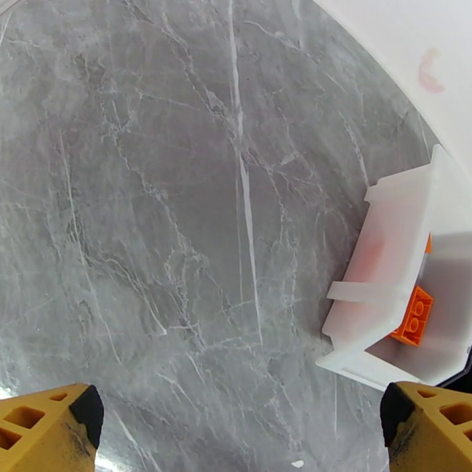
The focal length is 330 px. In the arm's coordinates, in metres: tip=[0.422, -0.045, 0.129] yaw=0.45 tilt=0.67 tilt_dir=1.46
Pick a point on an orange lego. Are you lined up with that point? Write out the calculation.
Orange lego: at (409, 333)
Where the gripper would land, going straight down: (173, 334)
Error right in the image ≈ 0.209 m
Error up in the image ≈ -0.019 m
Image right, in the arm's axes = (cos(yaw), sin(yaw)) = (cos(0.45), sin(0.45)) = (0.900, 0.435)
Image up, in the arm's axes = (-sin(yaw), cos(yaw)) = (-0.435, 0.900)
Move = error right × image right + error up × image up = 0.209 × (0.900, 0.435) + (-0.019) × (-0.435, 0.900) = (0.196, 0.074) m
New position = tip + move = (0.422, -0.045) + (0.196, 0.074) = (0.618, 0.029) m
Length of the move = √(0.196² + 0.074²) = 0.210 m
Lined up (within 0.02 m)? 0.210 ≥ 0.02, so no
